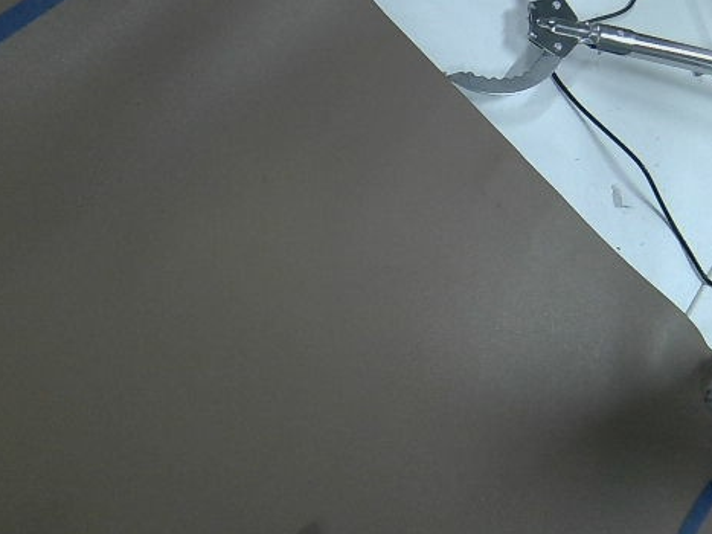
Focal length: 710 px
lens-to-point at (110, 115) distance	12.0 inches
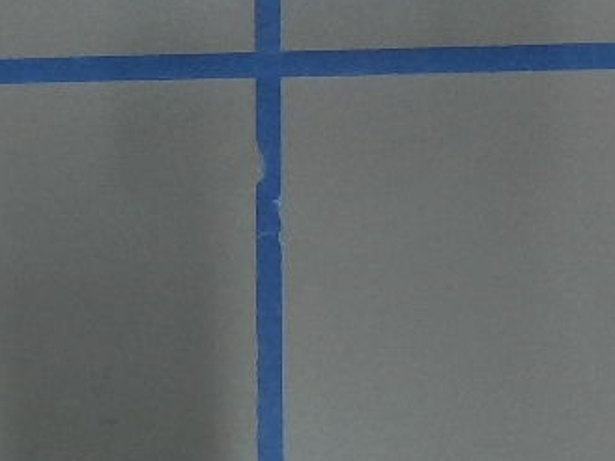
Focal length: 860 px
lens-to-point at (96, 43) distance	13.0 inches
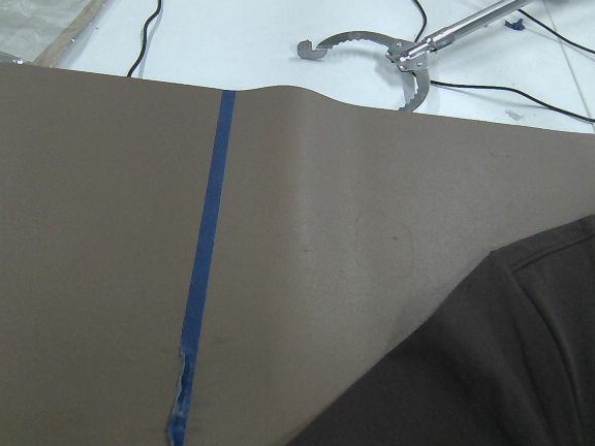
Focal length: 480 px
lens-to-point at (411, 67) distance	21.1 inches
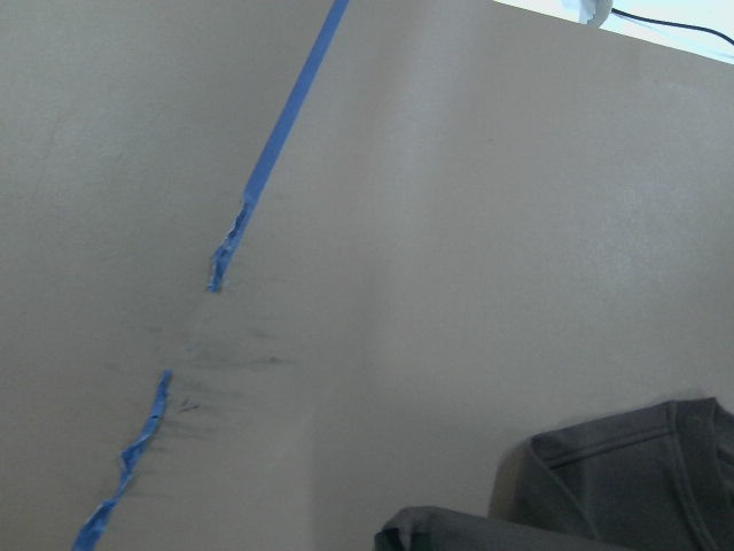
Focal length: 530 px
lens-to-point at (329, 254) distance	11.4 inches
